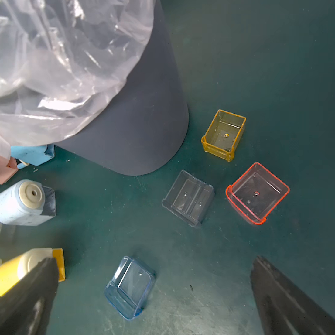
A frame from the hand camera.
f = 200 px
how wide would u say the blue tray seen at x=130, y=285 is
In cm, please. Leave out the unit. 6.1
